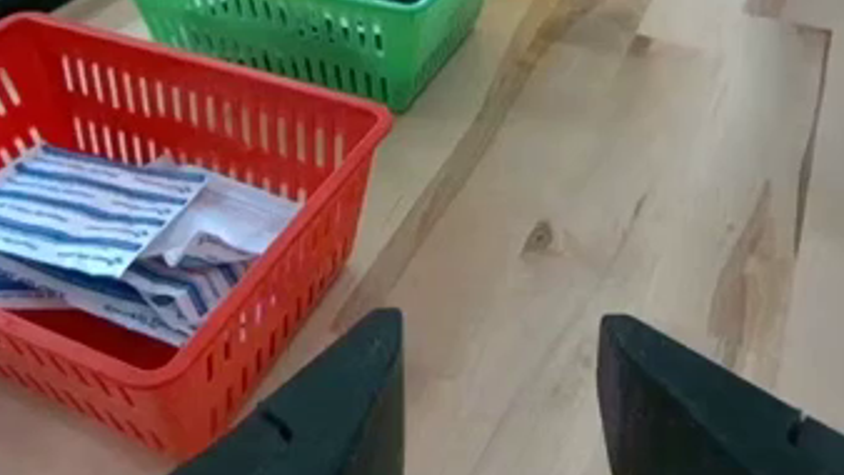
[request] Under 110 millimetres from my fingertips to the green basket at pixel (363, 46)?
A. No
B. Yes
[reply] A. No
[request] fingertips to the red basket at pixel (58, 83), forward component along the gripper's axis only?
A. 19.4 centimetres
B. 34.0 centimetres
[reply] A. 19.4 centimetres
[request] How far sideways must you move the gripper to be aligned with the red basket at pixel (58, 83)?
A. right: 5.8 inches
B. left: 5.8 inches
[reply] B. left: 5.8 inches
